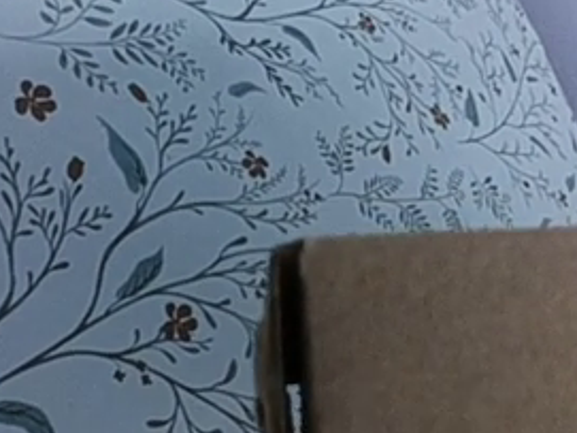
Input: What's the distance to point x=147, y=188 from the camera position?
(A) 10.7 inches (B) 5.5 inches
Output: A
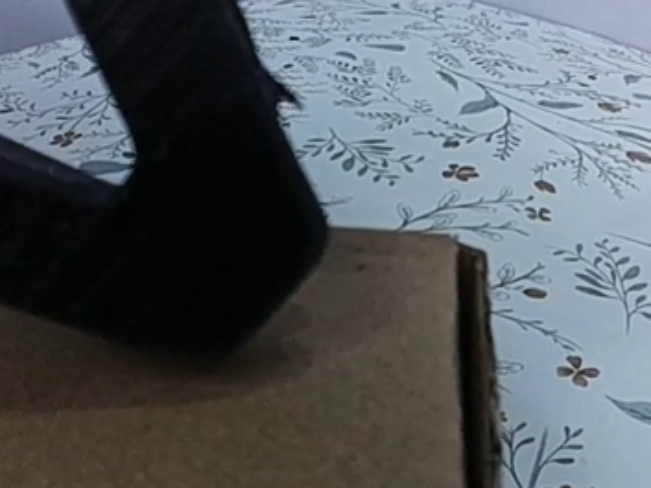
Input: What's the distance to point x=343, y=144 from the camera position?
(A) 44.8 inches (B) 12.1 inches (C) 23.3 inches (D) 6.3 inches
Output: B
